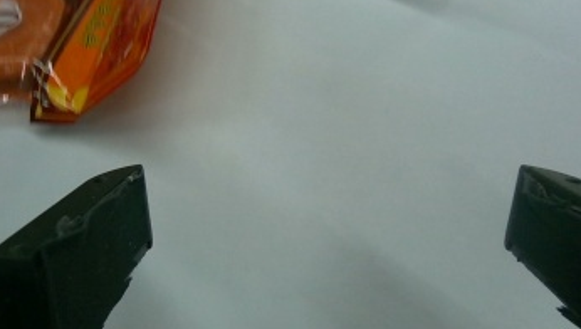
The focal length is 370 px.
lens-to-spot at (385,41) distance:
20 centimetres
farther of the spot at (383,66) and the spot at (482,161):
The spot at (383,66)
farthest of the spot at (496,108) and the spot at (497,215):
The spot at (496,108)
